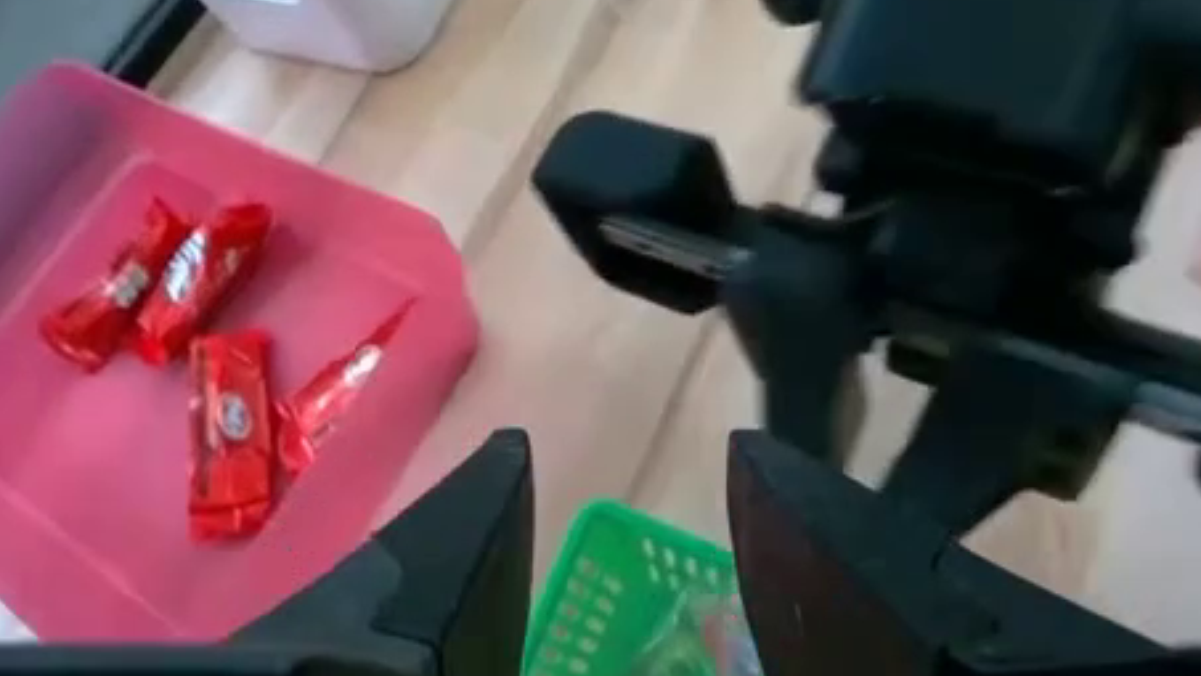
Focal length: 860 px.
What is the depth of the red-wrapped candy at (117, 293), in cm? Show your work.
True size ≈ 8.2 cm
Endpoints: (61, 355), (185, 221)
Apparent size = √((185 - 61)² + (355 - 221)²) = 183 px
Distance from the camera = focal length · true size / apparent size = 860 · 8.2 / 183 = 38.5 cm
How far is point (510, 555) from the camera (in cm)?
8.2
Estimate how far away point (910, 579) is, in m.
0.067
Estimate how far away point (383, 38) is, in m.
0.411
